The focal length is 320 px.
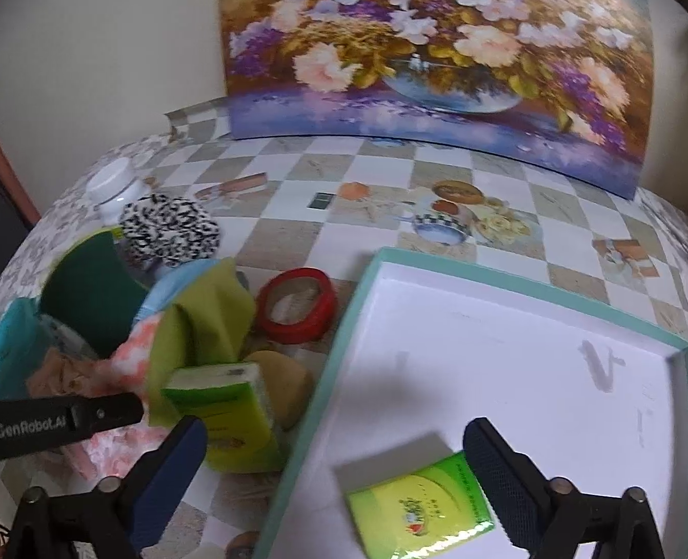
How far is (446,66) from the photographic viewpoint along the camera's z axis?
297 millimetres

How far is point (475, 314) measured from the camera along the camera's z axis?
201mm

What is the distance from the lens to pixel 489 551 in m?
0.11

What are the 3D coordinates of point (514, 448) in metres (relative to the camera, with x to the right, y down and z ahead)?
(0.101, 0.093, 0.144)

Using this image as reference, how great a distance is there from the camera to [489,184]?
299 millimetres

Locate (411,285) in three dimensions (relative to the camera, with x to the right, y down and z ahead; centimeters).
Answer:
(4.8, 0.4, 21.9)

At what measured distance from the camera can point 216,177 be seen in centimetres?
36.0

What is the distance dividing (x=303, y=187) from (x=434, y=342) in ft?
0.69

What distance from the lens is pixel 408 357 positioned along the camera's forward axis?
0.613 ft

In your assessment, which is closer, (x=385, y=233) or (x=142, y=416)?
(x=142, y=416)

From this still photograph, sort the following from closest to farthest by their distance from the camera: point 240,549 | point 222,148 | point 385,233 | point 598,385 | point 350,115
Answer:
point 240,549
point 598,385
point 385,233
point 350,115
point 222,148

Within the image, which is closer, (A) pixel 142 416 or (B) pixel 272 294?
(A) pixel 142 416

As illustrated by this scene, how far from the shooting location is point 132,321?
189mm

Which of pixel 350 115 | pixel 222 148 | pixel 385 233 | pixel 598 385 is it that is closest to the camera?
pixel 598 385

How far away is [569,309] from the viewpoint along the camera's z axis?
181 millimetres

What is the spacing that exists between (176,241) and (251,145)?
0.24 meters

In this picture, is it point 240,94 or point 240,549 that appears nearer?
point 240,549

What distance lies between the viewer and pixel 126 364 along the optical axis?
5.45 inches

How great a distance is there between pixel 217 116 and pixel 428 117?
0.35m

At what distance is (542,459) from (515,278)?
0.12 meters

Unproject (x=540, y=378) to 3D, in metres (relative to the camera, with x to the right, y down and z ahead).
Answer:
(0.128, 0.059, 0.168)

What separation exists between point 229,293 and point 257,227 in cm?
13.3

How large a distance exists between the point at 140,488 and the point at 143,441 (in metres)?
0.10
